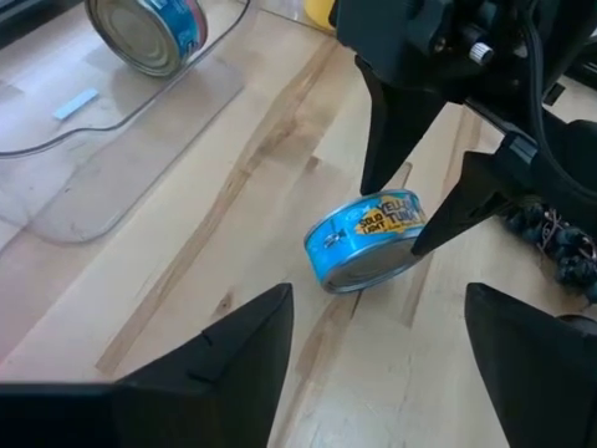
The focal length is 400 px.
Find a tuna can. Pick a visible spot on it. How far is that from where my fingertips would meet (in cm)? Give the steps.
Where the fingertips would meet: at (384, 298), depth ≈ 11.0 cm
Tuna can: at (363, 239), depth ≈ 23.5 cm
Ahead = object depth − fingertip depth = 23.5 − 11.0 = 12.5 cm
Right of the fingertips ≈ 0.0 cm
Down from the fingertips ≈ -1.2 cm
Total distance = √(ahead² + right² + down²) = √(12.5² + 0.0² + (-1.2)²) = 12.6 cm
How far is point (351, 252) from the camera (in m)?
0.236
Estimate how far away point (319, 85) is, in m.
0.411
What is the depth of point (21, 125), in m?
0.305
